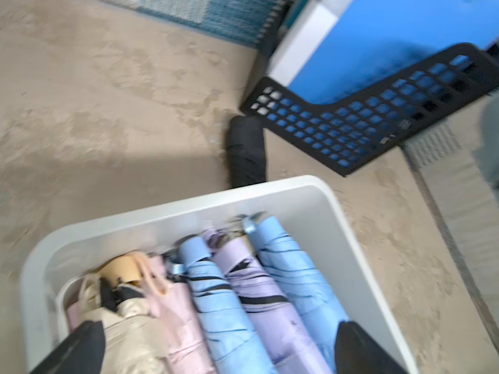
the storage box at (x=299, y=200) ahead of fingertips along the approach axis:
0.211 metres
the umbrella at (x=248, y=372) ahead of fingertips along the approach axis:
0.078 metres
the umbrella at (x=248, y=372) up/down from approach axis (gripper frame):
down 0.156 metres
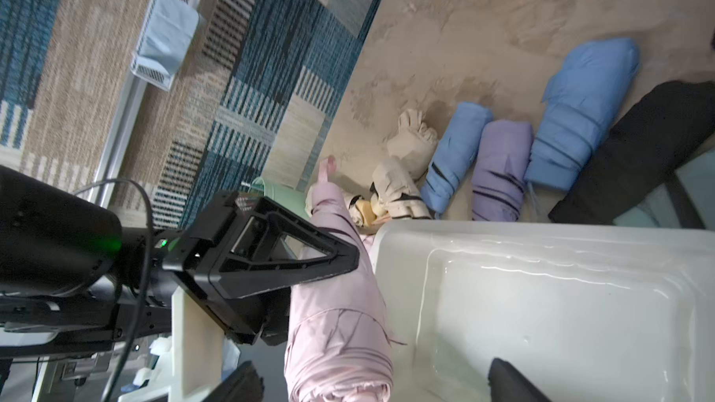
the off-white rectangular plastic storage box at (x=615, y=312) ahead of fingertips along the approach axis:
0.151 metres
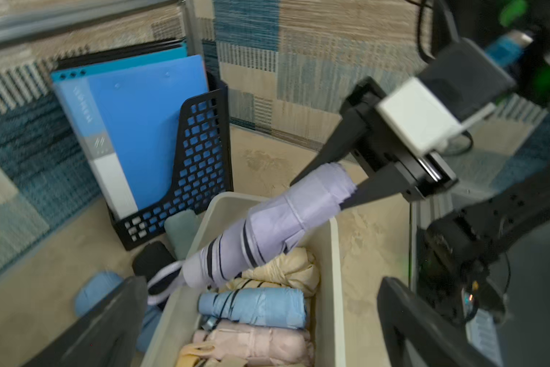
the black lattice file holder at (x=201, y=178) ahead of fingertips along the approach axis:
0.379 metres
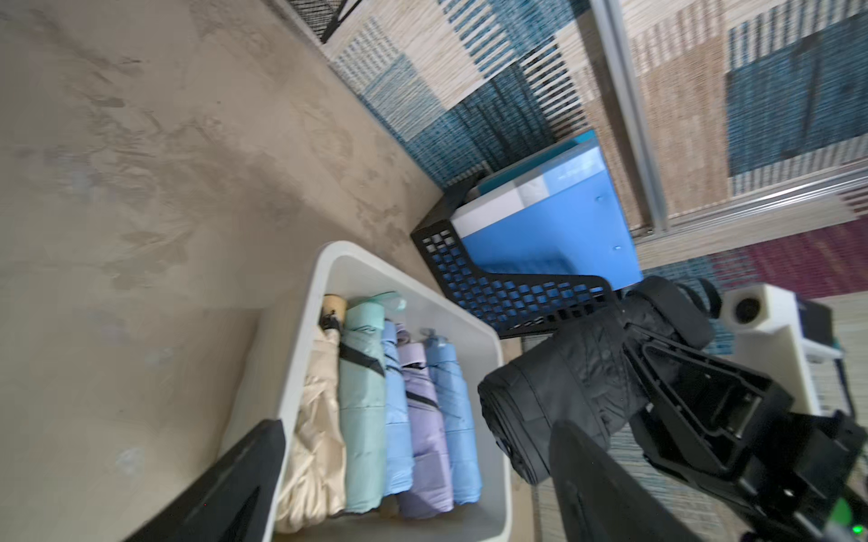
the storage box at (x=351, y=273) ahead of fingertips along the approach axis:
0.177 metres
